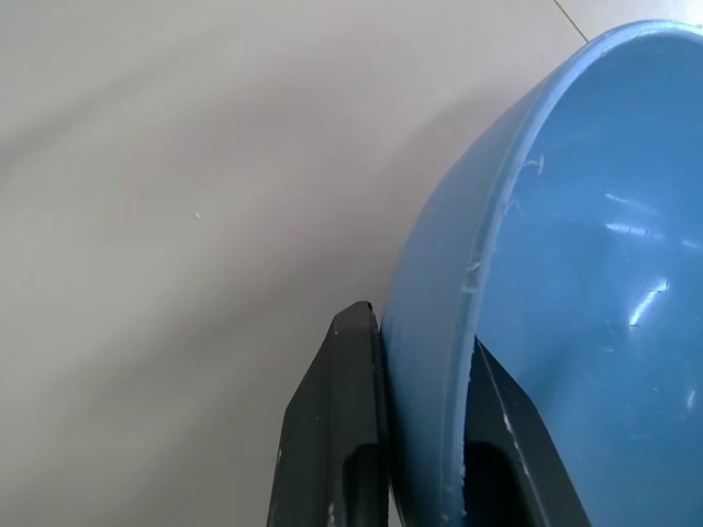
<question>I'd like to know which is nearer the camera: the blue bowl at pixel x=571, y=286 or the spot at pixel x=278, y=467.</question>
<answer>The spot at pixel x=278, y=467</answer>
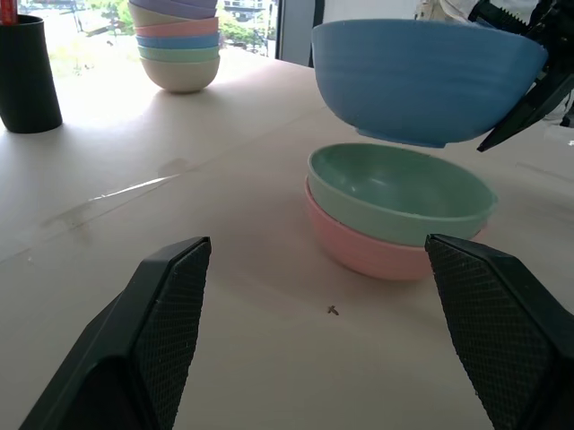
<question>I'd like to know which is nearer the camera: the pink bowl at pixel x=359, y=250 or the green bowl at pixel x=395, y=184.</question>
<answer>The pink bowl</answer>
